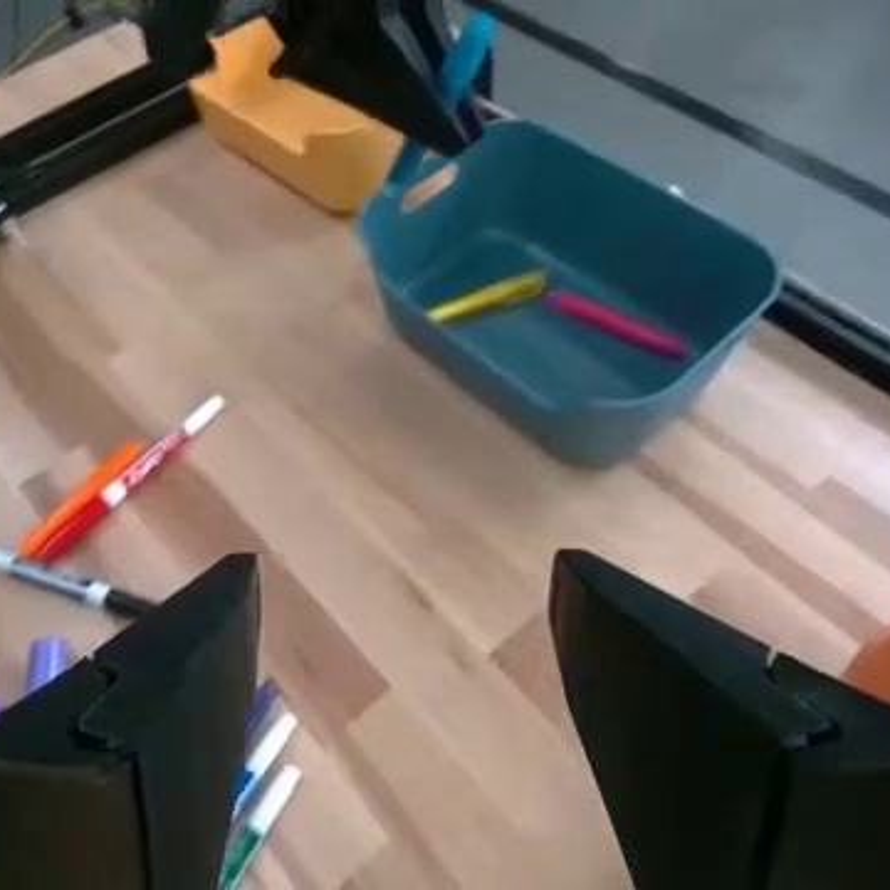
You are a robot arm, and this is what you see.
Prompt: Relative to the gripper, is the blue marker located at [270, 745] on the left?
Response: Yes.

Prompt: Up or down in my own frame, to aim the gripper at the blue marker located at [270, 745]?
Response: Down.

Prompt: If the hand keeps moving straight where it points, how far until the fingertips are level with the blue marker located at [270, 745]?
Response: About 19.8 cm.

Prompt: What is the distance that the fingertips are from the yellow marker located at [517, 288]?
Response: About 42.3 cm.

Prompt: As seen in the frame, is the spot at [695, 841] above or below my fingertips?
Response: Below.

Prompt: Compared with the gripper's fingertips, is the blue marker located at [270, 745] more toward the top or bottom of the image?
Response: Bottom.

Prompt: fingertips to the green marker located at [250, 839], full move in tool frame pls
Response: Left: 4.9 cm, down: 22.5 cm, forward: 16.8 cm.

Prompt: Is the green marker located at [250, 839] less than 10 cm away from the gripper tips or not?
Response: No.

